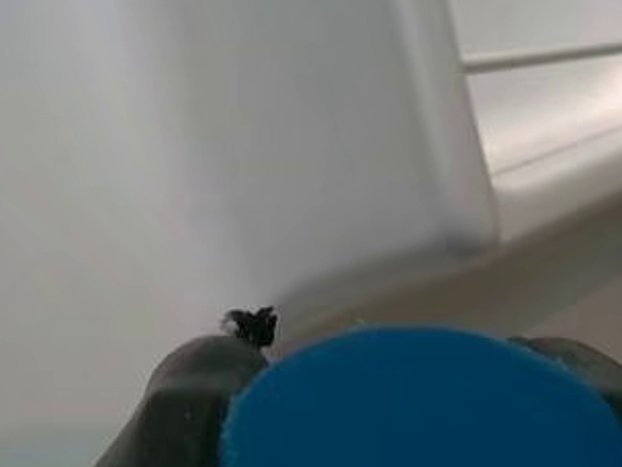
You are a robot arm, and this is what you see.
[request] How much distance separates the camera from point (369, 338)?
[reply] I'd say 7.0 cm.
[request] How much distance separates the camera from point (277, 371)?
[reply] I'd say 6.7 cm.
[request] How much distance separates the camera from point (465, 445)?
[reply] I'd say 6.0 cm.
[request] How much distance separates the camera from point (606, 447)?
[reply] I'd say 6.0 cm.
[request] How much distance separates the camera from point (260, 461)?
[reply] I'd say 5.9 cm.
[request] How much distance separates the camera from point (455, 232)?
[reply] I'd say 12.5 cm.
